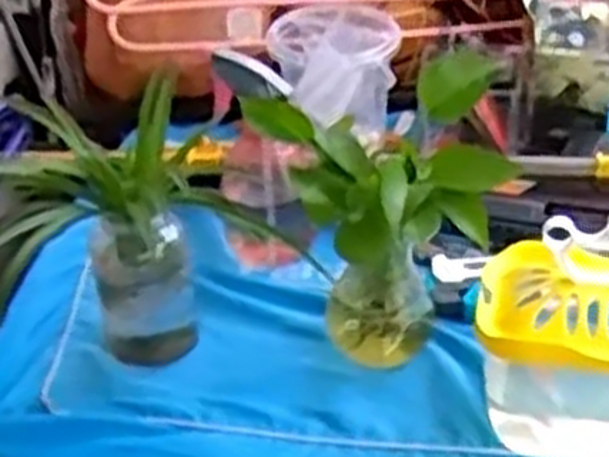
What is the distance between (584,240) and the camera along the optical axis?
29.33 inches

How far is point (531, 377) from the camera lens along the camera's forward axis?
31.91 inches

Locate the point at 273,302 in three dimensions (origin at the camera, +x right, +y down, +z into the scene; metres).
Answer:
(-0.027, 0.064, 0.990)

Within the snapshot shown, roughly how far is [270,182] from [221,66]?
0.106 metres

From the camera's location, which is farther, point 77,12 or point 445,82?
point 77,12

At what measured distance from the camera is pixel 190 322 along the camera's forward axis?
36.54 inches

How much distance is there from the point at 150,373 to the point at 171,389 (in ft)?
0.099

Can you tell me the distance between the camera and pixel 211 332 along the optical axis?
92.7 centimetres

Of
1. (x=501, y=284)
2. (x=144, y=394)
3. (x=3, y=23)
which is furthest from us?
(x=3, y=23)

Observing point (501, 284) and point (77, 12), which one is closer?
point (501, 284)

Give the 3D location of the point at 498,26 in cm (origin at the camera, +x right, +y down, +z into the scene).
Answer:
(20.5, -21.3, 119.4)

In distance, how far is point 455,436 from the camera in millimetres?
809

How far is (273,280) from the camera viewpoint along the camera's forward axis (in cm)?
102.0

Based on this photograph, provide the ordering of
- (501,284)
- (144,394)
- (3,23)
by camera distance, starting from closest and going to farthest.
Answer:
(501,284)
(144,394)
(3,23)

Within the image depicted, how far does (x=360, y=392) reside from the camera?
844mm

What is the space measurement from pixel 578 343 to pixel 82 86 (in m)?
0.771

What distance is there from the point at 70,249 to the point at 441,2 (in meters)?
0.487

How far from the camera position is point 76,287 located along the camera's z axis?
982 millimetres

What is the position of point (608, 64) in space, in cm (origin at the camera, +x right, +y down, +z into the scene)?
(28.7, -15.5, 106.0)

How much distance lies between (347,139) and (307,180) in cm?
5.7

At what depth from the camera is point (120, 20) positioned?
115.6 cm

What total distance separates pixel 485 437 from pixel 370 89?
391mm
